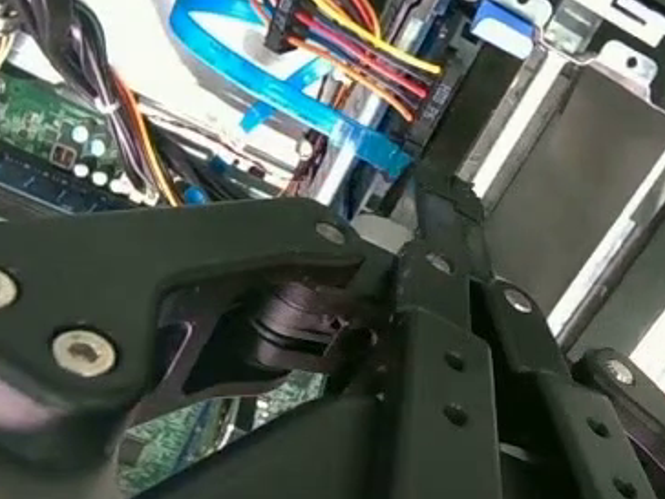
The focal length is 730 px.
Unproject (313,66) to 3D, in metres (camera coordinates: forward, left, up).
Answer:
(0.282, 0.007, 0.071)

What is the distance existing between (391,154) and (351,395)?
5.02 inches

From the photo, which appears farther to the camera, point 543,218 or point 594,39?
point 543,218

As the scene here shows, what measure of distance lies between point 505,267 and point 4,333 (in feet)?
0.900

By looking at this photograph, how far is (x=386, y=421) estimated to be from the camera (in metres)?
0.080

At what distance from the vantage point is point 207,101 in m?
0.366

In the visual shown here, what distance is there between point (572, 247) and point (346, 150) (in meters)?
0.093

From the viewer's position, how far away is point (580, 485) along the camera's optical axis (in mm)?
80

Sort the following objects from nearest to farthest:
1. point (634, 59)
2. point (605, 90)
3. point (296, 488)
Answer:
point (296, 488) < point (634, 59) < point (605, 90)

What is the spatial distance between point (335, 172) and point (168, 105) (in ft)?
0.563

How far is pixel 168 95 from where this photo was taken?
36.5 cm

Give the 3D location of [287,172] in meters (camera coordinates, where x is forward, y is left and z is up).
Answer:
(0.312, 0.019, 0.033)

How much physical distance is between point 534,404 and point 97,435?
57mm

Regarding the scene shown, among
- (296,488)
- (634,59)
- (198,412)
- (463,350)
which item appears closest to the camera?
(296,488)

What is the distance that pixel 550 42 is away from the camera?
0.195 m

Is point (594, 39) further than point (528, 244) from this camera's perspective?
No

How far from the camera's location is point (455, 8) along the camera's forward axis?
0.199 meters

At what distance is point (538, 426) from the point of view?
0.096m

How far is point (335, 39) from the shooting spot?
20.0 centimetres

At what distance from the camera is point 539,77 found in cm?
20.0

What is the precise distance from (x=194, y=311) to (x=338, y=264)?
0.026m

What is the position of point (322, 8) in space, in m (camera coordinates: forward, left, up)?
(0.200, 0.003, 0.066)
